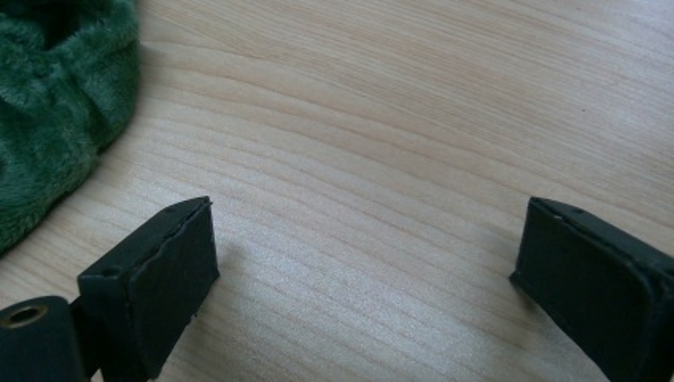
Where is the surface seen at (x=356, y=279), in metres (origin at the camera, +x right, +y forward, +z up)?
(0.006, 0.097, -0.025)

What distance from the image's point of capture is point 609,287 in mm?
60

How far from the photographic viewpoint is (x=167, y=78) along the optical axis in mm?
133

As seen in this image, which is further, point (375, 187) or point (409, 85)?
point (409, 85)

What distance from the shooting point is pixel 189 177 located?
0.368 feet

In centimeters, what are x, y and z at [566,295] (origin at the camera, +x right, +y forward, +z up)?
(4.7, 7.0, -2.1)

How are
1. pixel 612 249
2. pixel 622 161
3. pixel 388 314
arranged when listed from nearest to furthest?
1. pixel 612 249
2. pixel 388 314
3. pixel 622 161

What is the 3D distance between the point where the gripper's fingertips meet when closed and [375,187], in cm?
0.9

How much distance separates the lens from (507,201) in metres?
0.109

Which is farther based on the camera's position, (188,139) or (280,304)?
(188,139)

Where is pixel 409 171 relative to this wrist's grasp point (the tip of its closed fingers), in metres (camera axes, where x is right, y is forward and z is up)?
(0.015, 0.001, 0.013)

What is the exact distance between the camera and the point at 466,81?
0.132 metres

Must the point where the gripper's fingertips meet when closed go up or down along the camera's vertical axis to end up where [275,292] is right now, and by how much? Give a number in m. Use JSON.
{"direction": "down", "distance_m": 0.021}

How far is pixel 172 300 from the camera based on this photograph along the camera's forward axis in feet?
0.218

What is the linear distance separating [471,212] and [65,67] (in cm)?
13.9

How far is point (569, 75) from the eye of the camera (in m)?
0.134

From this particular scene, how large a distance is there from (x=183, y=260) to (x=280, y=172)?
49 mm

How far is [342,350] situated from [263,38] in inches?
4.81

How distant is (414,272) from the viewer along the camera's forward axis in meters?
0.098

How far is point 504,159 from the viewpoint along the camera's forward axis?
0.380 feet

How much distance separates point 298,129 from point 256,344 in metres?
0.070

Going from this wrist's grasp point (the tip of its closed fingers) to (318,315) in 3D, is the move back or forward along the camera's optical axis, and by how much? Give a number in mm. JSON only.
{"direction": "back", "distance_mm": 20}

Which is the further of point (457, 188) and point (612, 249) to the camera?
point (457, 188)

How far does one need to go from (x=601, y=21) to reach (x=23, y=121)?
0.726ft

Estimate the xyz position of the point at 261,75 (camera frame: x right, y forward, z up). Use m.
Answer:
(-0.029, 0.134, 0.045)

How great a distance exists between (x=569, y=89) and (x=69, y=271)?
0.179 metres

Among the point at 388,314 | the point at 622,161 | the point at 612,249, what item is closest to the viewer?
the point at 612,249
